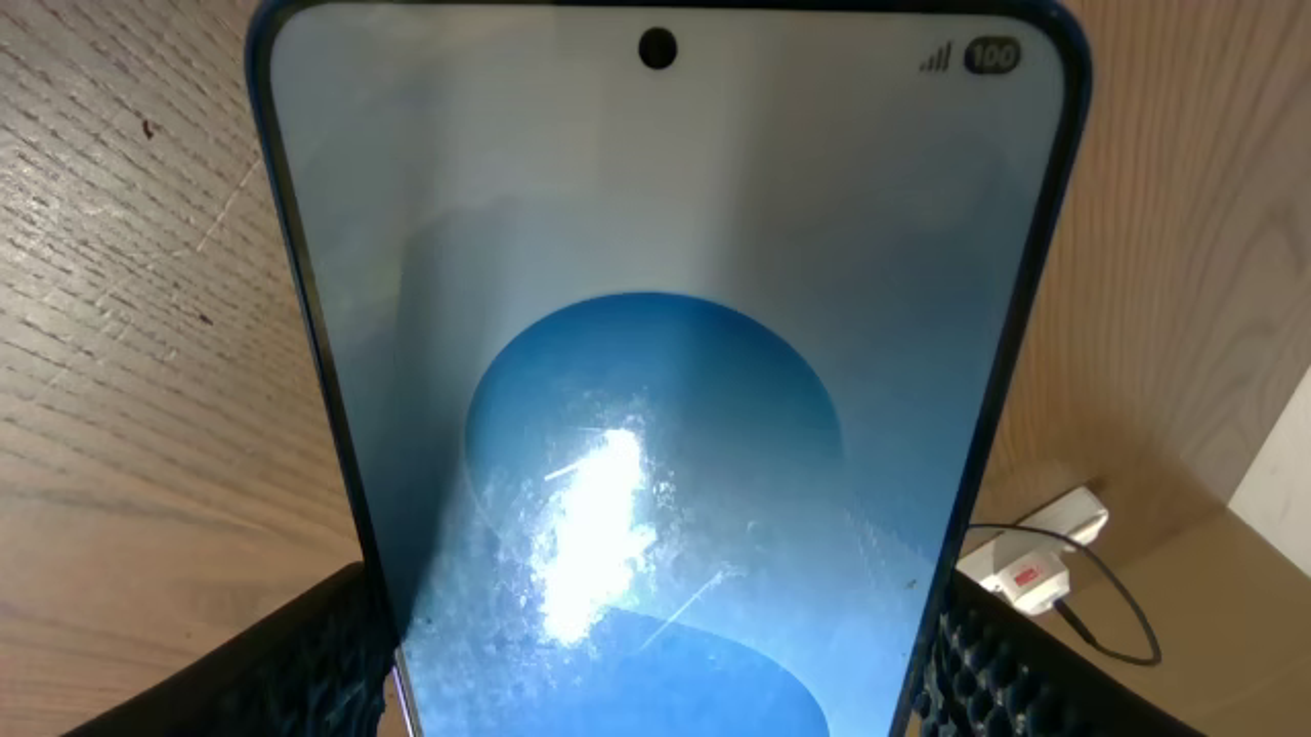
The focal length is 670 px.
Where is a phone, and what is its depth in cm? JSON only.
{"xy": [670, 215], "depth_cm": 6.7}
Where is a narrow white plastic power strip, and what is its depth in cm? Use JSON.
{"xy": [1017, 570], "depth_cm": 51.9}
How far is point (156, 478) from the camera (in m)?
0.198
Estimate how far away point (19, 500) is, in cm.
18.6
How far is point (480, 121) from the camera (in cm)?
6.4
